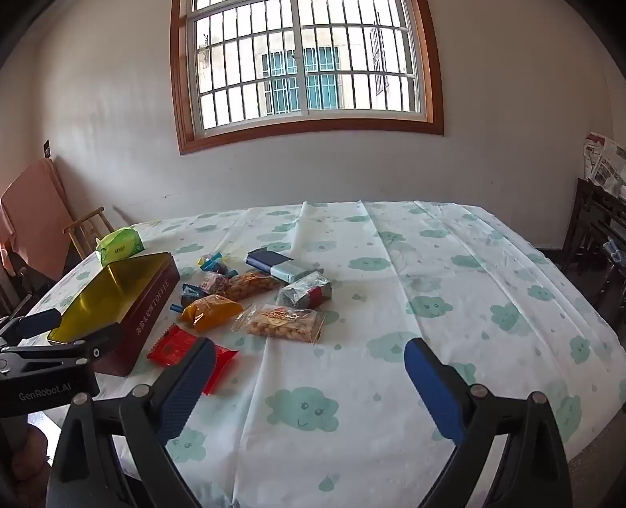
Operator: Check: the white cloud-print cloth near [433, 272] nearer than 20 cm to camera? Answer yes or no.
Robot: No.
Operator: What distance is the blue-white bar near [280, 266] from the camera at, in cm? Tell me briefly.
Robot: The camera is 35.9 cm from the blue-white bar near [280, 266].
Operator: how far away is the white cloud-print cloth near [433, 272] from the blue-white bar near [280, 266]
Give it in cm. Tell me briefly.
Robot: Straight line: 24.1 cm.
